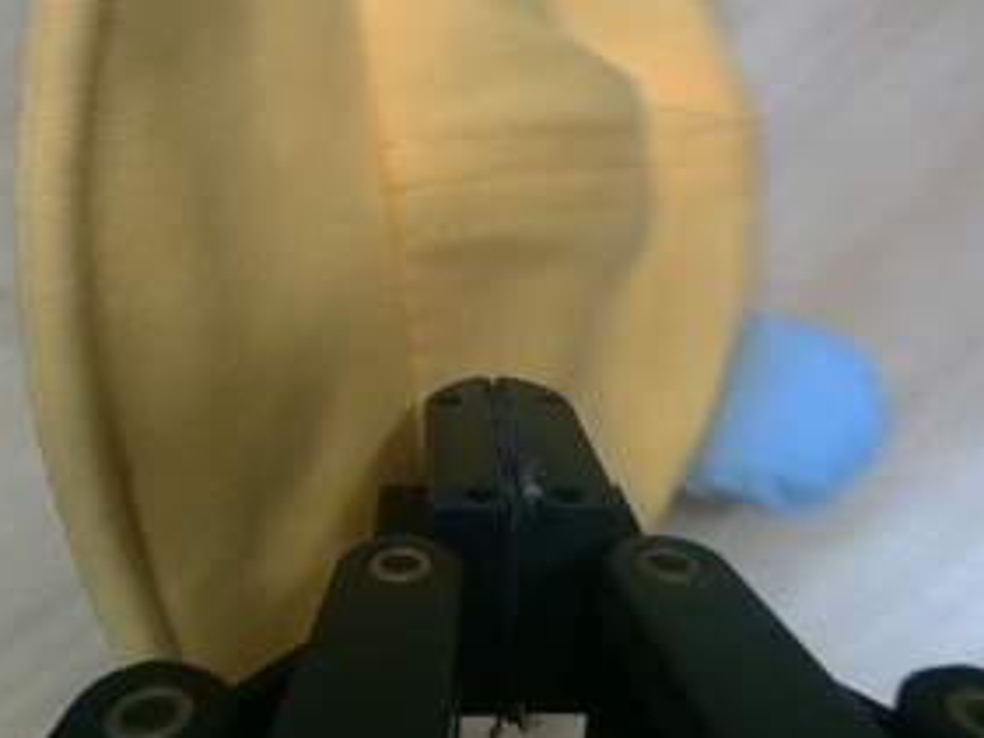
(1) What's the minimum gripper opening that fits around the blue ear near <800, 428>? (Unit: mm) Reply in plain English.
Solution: Side to side, the width of the blue ear near <800, 428> is about 33 millimeters.
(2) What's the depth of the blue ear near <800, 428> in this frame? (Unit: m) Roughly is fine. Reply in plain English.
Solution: From the viewpoint of this photo, the blue ear near <800, 428> is 0.16 meters away.
